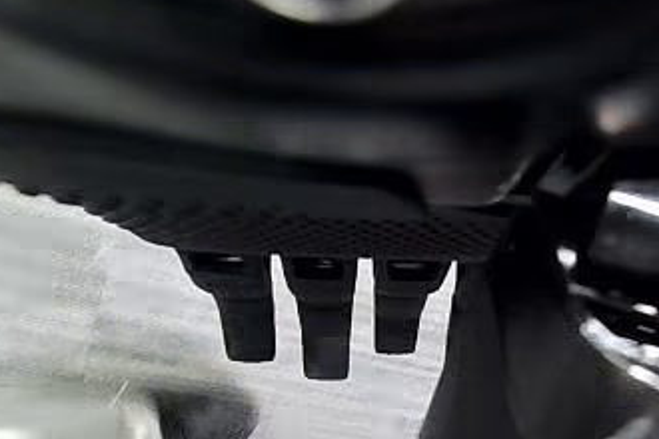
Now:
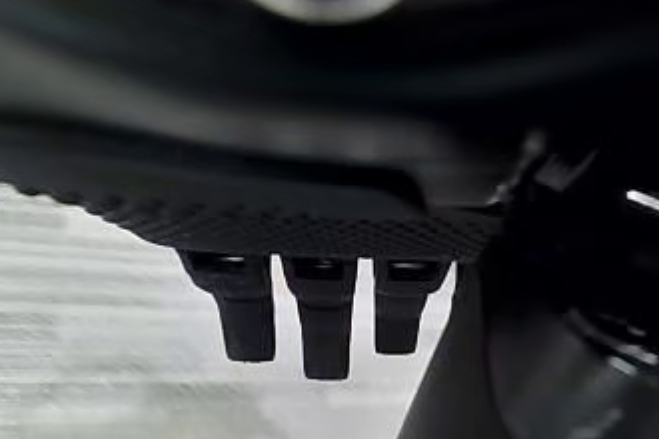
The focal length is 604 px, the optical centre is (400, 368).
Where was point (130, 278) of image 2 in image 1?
hidden
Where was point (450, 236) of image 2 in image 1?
on the gripper
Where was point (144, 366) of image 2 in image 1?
hidden
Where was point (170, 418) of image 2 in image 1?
hidden
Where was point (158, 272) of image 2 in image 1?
hidden
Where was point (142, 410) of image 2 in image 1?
hidden
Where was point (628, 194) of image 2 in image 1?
on the gripper
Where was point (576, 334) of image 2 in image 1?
on the gripper
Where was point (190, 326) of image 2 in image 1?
hidden
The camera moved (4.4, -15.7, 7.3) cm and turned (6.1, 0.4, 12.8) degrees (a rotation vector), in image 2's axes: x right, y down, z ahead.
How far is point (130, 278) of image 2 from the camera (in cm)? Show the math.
In image 1: hidden, so can't triangulate
Depth ≈ 60.3 cm
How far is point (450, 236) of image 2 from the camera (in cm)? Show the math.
In image 1: it moves with the camera, so can't triangulate
Depth ≈ 7.1 cm
